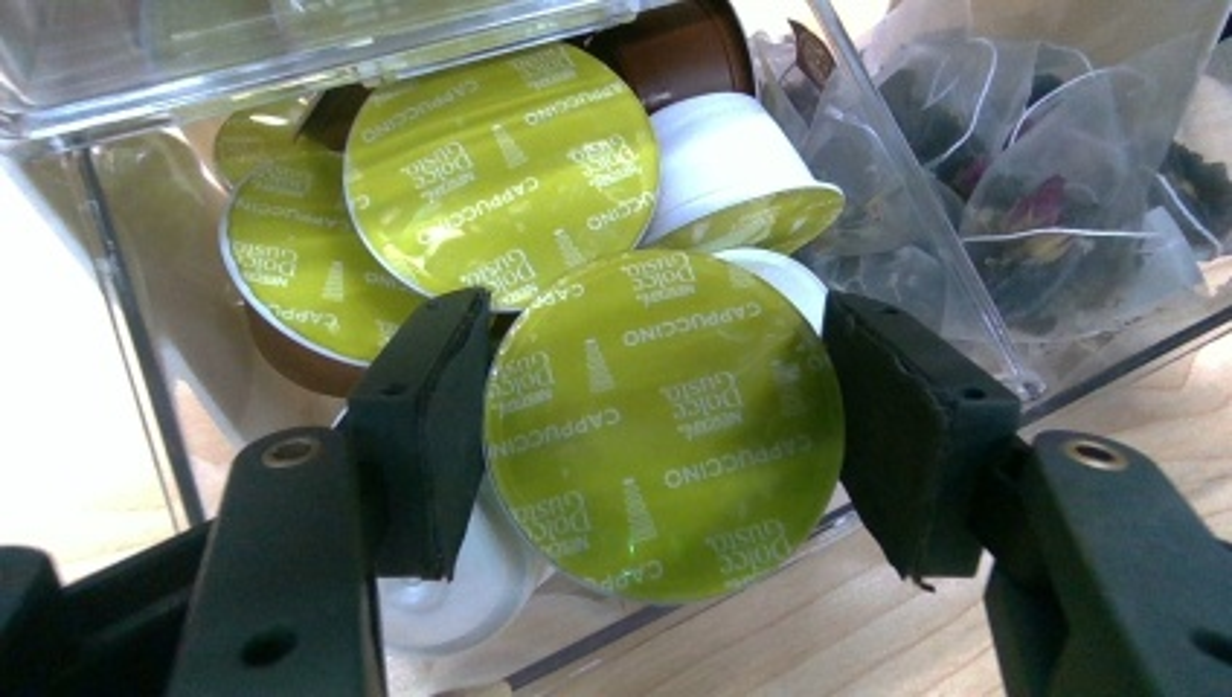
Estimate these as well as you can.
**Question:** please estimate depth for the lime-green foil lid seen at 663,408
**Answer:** 8.0 centimetres

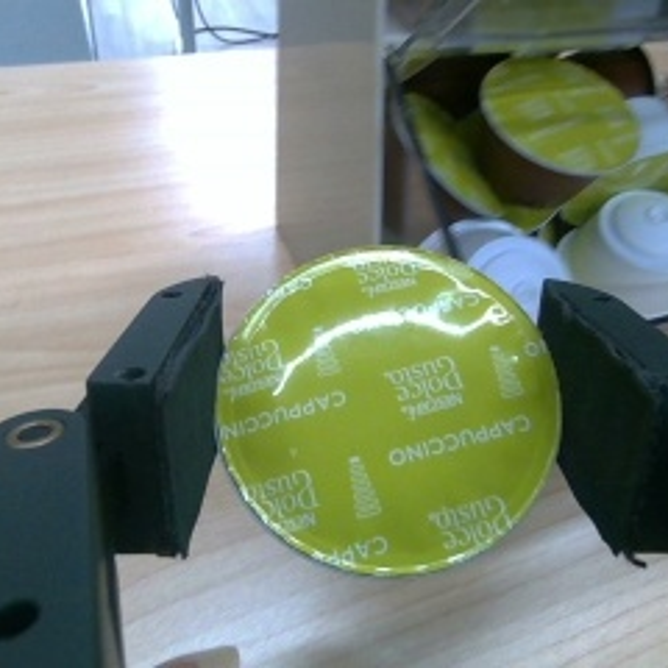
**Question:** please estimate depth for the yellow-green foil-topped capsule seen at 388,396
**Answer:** 8.2 centimetres

